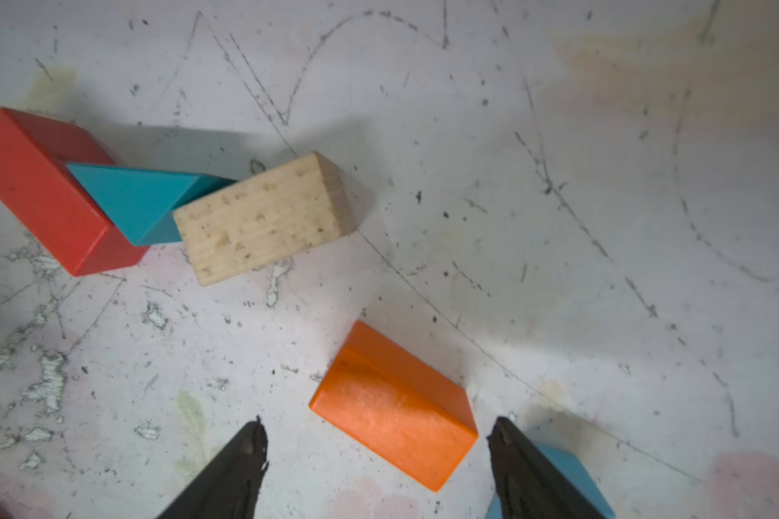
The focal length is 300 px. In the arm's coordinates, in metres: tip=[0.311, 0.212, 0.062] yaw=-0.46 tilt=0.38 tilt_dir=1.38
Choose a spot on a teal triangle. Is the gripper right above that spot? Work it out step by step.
Teal triangle: at (138, 196)
Spot straight below the gripper: (381, 402)
Error right in the picture: about -0.091 m
Error up in the picture: about 0.072 m
Picture right, in the arm's axes = (cos(yaw), sin(yaw)) = (cos(-0.46), sin(-0.46)) = (0.896, -0.444)
Picture up, in the arm's axes = (-sin(yaw), cos(yaw)) = (0.444, 0.896)
Move = error right * picture right + error up * picture up = -0.091 * (0.896, -0.444) + 0.072 * (0.444, 0.896) = (-0.050, 0.105) m
Goal = tip + move = (0.311, 0.212) + (-0.050, 0.105) = (0.261, 0.317) m
Distance to move = sqrt((-0.050)^2 + 0.105^2) = 0.116 m
Lined up (within 0.02 m)? 0.116 >= 0.02, so no
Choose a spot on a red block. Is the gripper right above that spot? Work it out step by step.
Red block: at (27, 145)
Spot straight below the gripper: (381, 402)
Error right in the picture: about -0.137 m
Error up in the picture: about 0.089 m
Picture right, in the arm's axes = (cos(yaw), sin(yaw)) = (cos(-0.46), sin(-0.46)) = (0.896, -0.444)
Picture up, in the arm's axes = (-sin(yaw), cos(yaw)) = (0.444, 0.896)
Move = error right * picture right + error up * picture up = -0.137 * (0.896, -0.444) + 0.089 * (0.444, 0.896) = (-0.083, 0.141) m
Goal = tip + move = (0.311, 0.212) + (-0.083, 0.141) = (0.228, 0.353) m
Distance to move = sqrt((-0.083)^2 + 0.141^2) = 0.164 m
Lined up (within 0.02 m)? 0.164 >= 0.02, so no
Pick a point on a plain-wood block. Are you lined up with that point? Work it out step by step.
Plain-wood block: at (279, 213)
Spot straight below the gripper: (381, 402)
Error right in the picture: about -0.037 m
Error up in the picture: about 0.066 m
Picture right, in the arm's axes = (cos(yaw), sin(yaw)) = (cos(-0.46), sin(-0.46)) = (0.896, -0.444)
Picture up, in the arm's axes = (-sin(yaw), cos(yaw)) = (0.444, 0.896)
Move = error right * picture right + error up * picture up = -0.037 * (0.896, -0.444) + 0.066 * (0.444, 0.896) = (-0.004, 0.076) m
Goal = tip + move = (0.311, 0.212) + (-0.004, 0.076) = (0.307, 0.288) m
Distance to move = sqrt((-0.004)^2 + 0.076^2) = 0.076 m
Lined up (within 0.02 m)? 0.076 >= 0.02, so no
